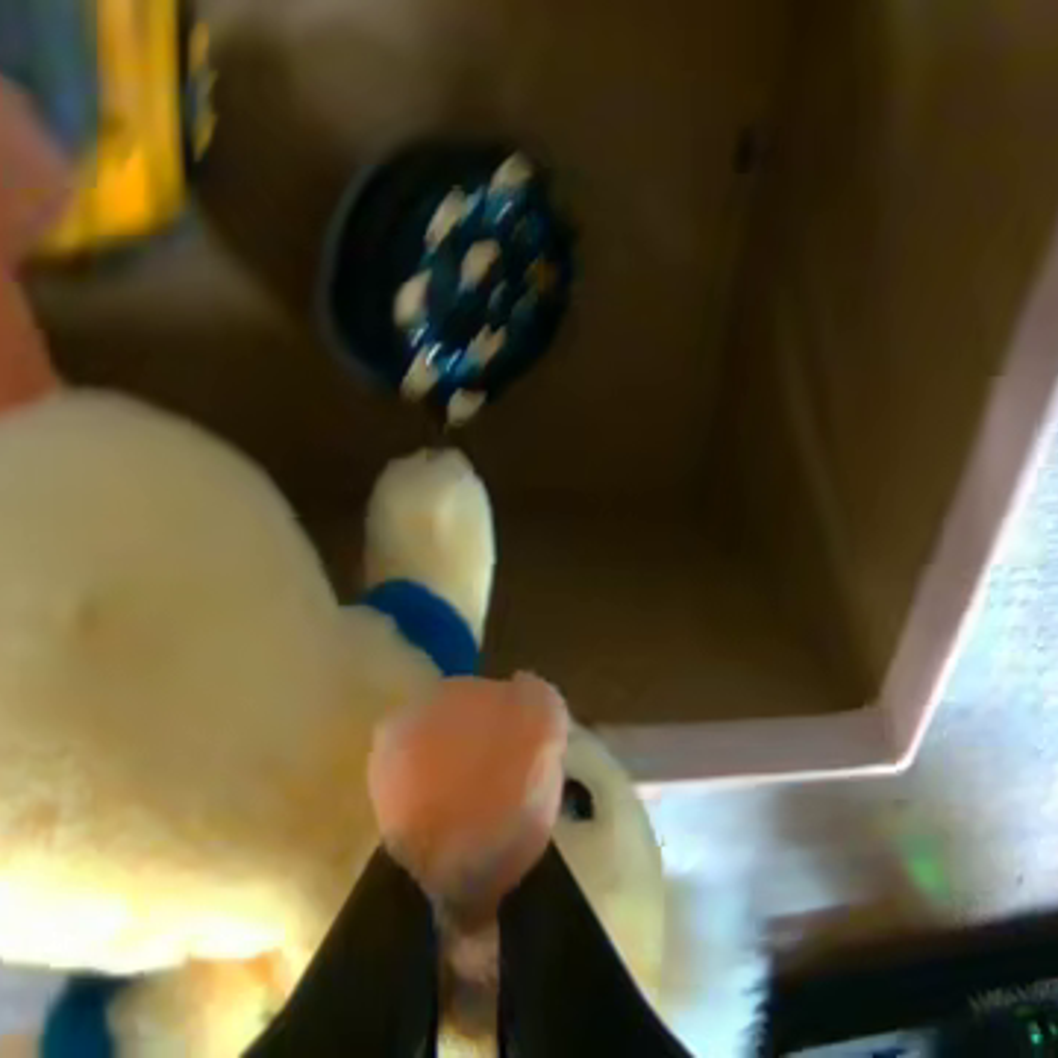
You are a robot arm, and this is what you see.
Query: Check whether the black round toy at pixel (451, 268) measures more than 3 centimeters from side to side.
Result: yep
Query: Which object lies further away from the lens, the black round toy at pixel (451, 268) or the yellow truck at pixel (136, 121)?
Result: Farther: the black round toy
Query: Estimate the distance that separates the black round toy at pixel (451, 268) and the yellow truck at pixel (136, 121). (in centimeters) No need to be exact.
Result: That's roughly 6 centimeters.
